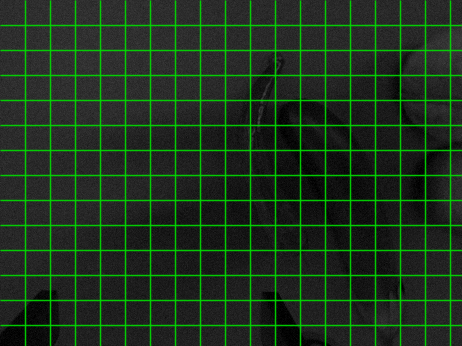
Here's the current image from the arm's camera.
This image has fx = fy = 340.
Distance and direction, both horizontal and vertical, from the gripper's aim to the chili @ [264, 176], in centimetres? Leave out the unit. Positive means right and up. (+7.3, +4.9)
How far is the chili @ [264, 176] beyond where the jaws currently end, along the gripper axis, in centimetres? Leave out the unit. 10.2
